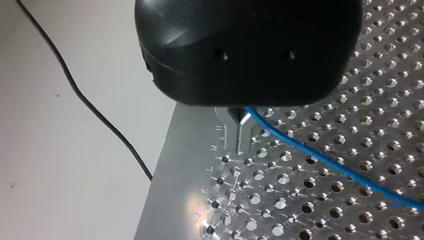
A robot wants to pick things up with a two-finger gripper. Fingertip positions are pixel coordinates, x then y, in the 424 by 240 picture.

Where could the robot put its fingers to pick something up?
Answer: [[299, 166], [318, 138]]

